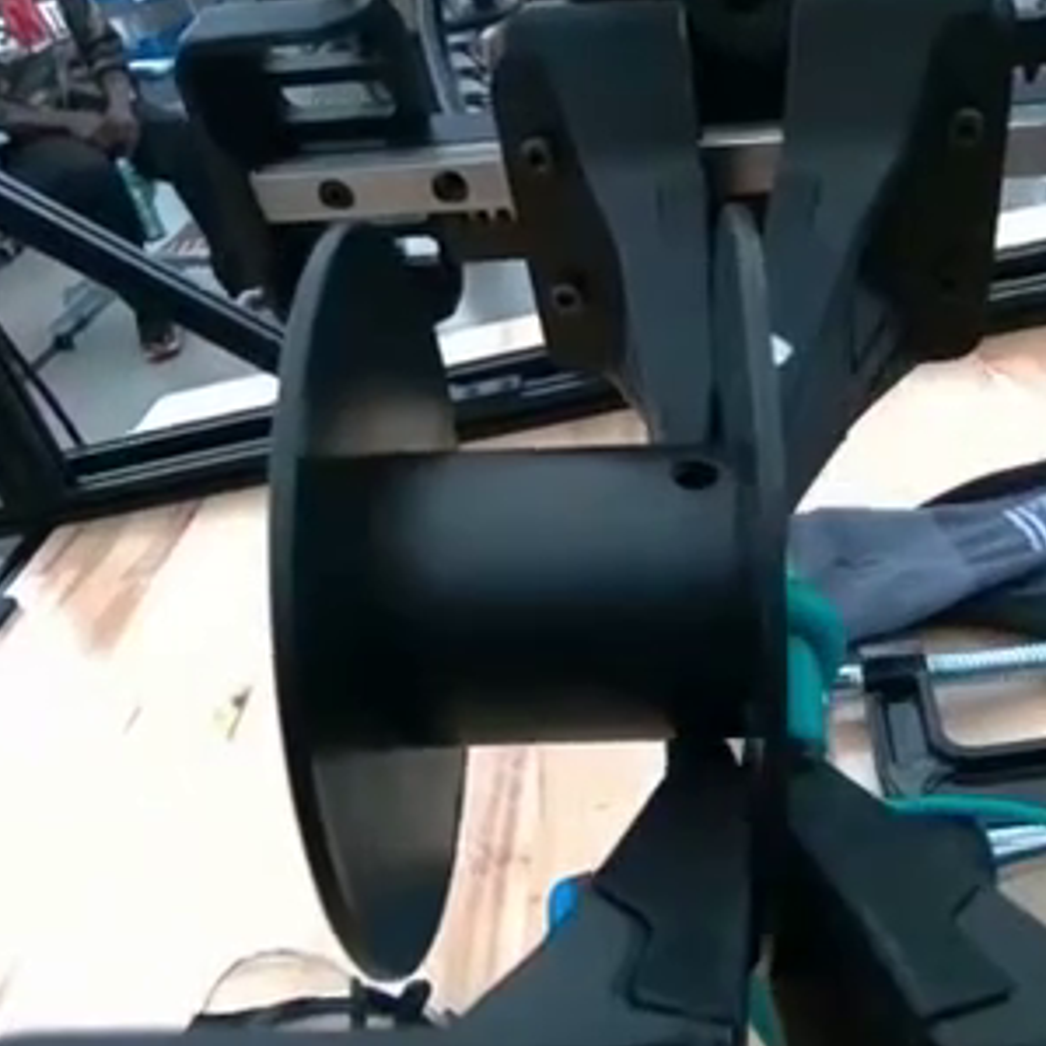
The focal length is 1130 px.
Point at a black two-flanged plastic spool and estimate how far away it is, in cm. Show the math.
Position in the image: (519, 589)
Edge pixels: (270, 602), (778, 590)
Apparent size = √((778 − 270)² + (602 − 590)²) = 508 px
True size ≈ 4.1 cm
Depth = focal length × true size / apparent size = 1130 × 4.1 / 508 = 9.1 cm
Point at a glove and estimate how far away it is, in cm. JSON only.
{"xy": [1040, 554], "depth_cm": 40.6}
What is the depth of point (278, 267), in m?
0.199
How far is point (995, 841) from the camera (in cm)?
30.9
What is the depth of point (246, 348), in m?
0.623
